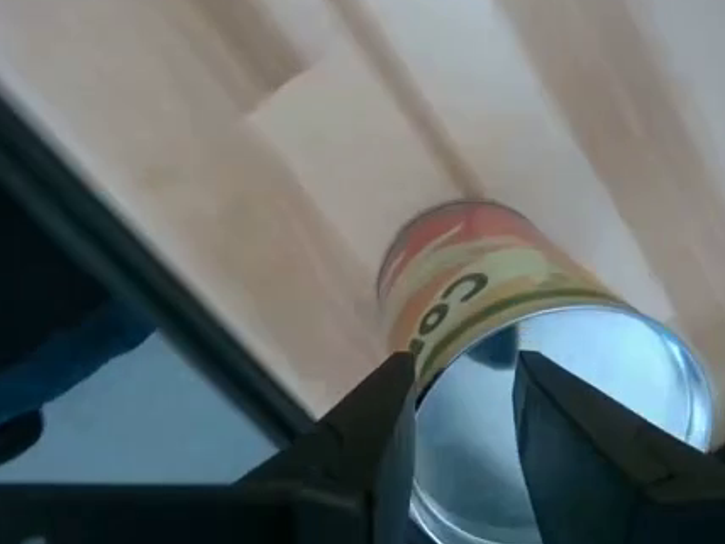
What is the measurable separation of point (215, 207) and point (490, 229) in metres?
0.099

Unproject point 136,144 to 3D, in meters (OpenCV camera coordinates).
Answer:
(-0.076, -0.043, 0.196)

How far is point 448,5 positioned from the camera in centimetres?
17.8

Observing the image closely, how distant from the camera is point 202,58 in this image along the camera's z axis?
0.188m

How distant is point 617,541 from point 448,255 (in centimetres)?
8.9

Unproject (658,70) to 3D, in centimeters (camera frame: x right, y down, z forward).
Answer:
(9.9, -6.8, 17.8)

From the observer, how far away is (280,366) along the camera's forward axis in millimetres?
213

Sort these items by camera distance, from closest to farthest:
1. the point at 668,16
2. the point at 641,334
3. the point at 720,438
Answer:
the point at 641,334
the point at 668,16
the point at 720,438

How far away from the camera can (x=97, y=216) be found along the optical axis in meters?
0.201

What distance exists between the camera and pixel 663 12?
0.173 metres

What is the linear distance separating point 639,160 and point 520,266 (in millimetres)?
98

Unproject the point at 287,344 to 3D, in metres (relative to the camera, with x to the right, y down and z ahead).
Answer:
(-0.028, 0.028, 0.211)

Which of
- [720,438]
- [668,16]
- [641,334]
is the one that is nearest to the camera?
[641,334]

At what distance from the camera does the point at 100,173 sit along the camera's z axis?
0.199 m

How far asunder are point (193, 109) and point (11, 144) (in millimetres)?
63

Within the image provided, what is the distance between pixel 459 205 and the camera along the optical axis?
0.614ft

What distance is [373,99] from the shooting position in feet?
0.613

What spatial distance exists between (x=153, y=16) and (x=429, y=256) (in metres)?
0.122

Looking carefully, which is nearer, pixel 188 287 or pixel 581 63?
pixel 581 63

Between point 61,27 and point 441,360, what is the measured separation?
0.561 feet

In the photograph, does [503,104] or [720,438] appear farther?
[720,438]

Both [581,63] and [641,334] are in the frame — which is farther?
[581,63]

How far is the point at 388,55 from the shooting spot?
18.3 cm
